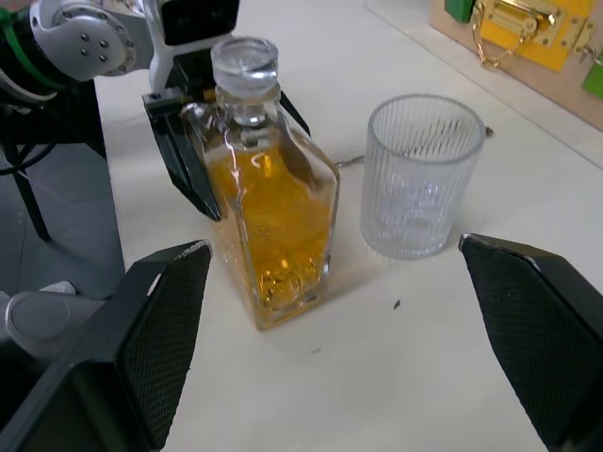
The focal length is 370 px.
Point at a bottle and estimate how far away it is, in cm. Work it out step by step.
Pixel: (273, 181)
Opposite edges: (213, 193), (329, 160)
Size in pixels = sqrt((329 - 213)^2 + (193 - 160)^2) = 121 px
True size: about 5.9 cm
Distance = focal length * true size / size in pixels = 370 * 5.9 / 121 = 18.0 cm
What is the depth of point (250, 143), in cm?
16.2
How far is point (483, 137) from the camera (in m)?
0.203
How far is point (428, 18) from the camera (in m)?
0.507
